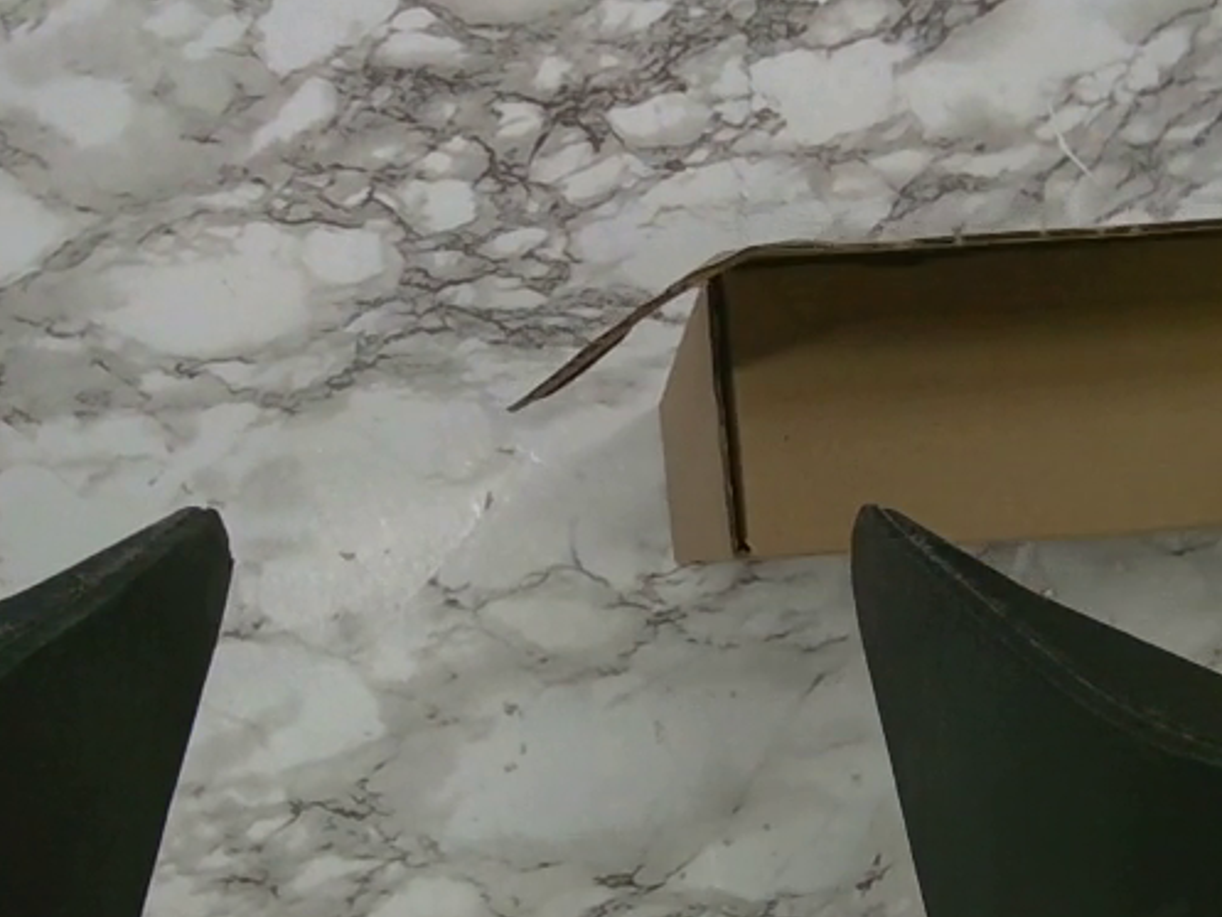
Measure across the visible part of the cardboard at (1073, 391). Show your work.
True size ≈ 6.3 cm
Opposite edges: (1063, 233), (1083, 534)
Apparent size = √((1083 - 1063)² + (534 - 233)²) = 302 px
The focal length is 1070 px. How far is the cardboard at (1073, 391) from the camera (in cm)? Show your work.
Depth = focal length × true size / apparent size = 1070 × 6.3 / 302 = 22.3 cm
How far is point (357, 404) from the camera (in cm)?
40.4
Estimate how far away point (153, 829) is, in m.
0.124
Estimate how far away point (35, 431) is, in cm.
40.5
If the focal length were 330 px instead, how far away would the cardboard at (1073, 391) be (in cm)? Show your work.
Depth = focal length × true size / apparent size = 330 × 6.3 / 302 = 6.9 cm
